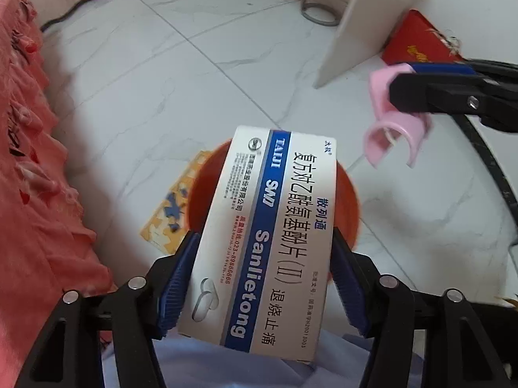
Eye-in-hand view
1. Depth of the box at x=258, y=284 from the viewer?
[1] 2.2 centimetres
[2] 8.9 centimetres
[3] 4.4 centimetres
2
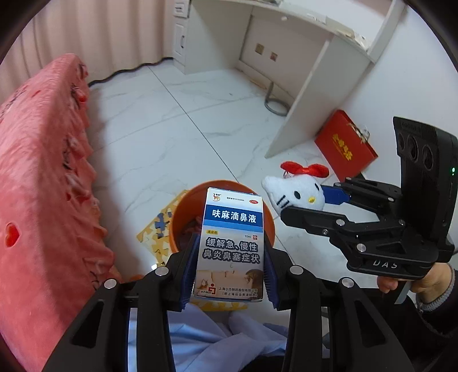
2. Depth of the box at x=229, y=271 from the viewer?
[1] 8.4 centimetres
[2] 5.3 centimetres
1
